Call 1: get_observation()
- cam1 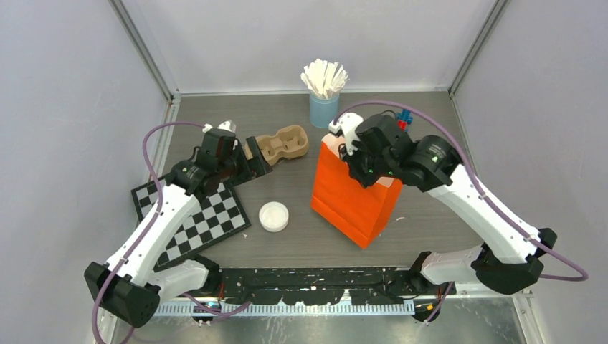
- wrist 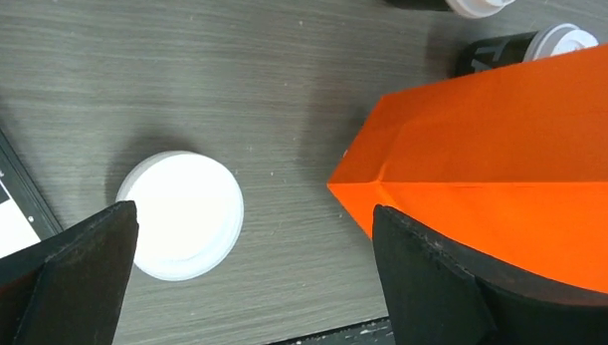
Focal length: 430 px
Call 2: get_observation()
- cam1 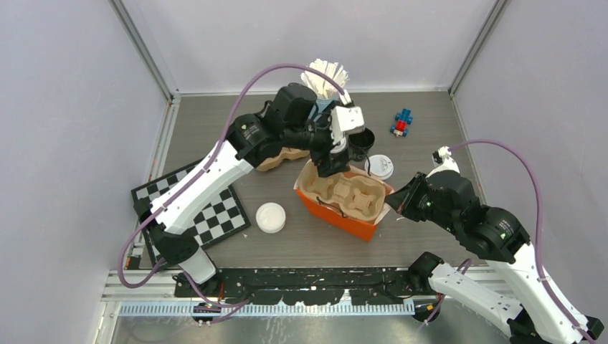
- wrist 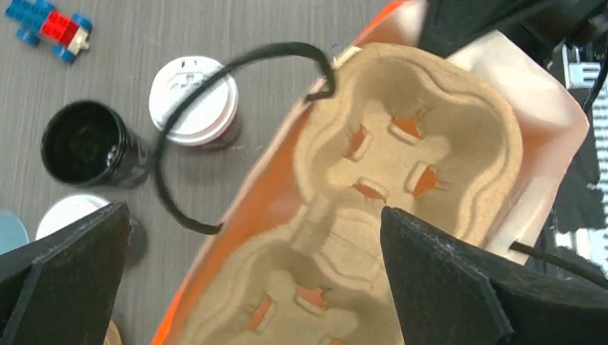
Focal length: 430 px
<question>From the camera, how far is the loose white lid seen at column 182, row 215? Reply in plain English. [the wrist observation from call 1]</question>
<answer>That's 0.311m.</answer>
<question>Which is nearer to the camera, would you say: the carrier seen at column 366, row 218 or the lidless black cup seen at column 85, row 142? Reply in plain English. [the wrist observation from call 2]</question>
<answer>The carrier sits closer.</answer>
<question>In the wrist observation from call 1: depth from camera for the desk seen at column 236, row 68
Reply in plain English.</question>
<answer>The camera is 0.341m from the desk seen at column 236, row 68.</answer>
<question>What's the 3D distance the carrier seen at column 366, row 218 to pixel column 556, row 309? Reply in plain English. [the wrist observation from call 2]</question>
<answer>approx 0.156m</answer>
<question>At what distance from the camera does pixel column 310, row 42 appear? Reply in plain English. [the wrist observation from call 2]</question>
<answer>It's about 0.515m away.</answer>
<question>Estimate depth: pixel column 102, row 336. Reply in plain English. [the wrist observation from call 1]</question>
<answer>Pixel column 102, row 336 sits about 0.114m away.</answer>
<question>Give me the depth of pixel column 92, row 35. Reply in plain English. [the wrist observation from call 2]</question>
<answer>Around 0.542m.</answer>
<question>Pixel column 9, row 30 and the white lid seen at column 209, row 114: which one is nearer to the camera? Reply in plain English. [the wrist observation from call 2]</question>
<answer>The white lid seen at column 209, row 114.</answer>
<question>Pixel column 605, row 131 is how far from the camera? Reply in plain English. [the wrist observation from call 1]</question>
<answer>I'd say 0.223m.</answer>
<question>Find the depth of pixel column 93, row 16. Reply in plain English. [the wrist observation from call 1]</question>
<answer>0.275m from the camera.</answer>
